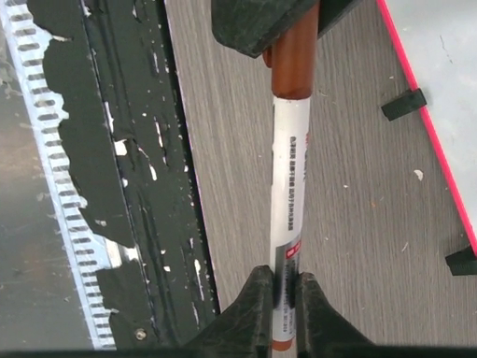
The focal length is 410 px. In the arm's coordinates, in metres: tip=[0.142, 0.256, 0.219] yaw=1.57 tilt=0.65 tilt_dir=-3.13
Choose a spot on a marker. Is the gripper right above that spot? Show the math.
Marker: pixel (289, 58)
Going straight down, the gripper lands at: (286, 278)
Gap right in the picture: about 0.002 m
Gap up in the picture: about 0.069 m
Picture right, in the arm's axes = (cos(yaw), sin(yaw)) = (cos(1.57), sin(1.57)) = (0.001, 1.000)
Picture up, in the arm's axes = (-sin(yaw), cos(yaw)) = (-1.000, 0.001)
Move = gap right * picture right + gap up * picture up = 0.002 * (0.001, 1.000) + 0.069 * (-1.000, 0.001) = (-0.069, 0.002) m
Target = tip + move = (0.142, 0.256) + (-0.069, 0.002) = (0.073, 0.258) m
Length of the move = sqrt((-0.069)^2 + 0.002^2) = 0.069 m
Lined up (within 0.02 m)? 0.069 >= 0.02, so no
